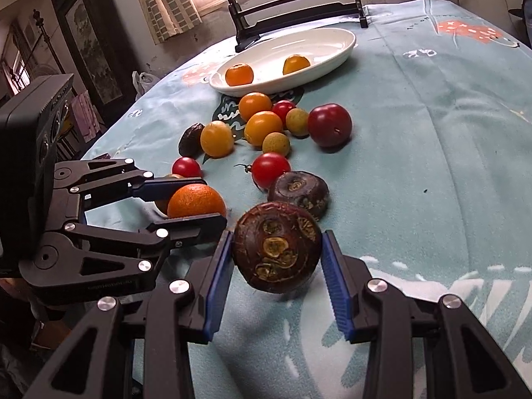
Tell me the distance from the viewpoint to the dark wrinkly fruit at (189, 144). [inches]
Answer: Around 11.0 inches
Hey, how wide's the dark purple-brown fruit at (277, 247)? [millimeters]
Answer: Around 39 millimeters
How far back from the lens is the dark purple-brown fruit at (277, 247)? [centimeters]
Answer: Around 10.8 centimeters
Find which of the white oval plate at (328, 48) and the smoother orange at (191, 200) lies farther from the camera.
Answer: The white oval plate
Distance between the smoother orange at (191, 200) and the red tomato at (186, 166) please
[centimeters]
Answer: Around 7.6 centimeters
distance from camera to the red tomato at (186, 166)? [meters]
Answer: Around 0.242 meters
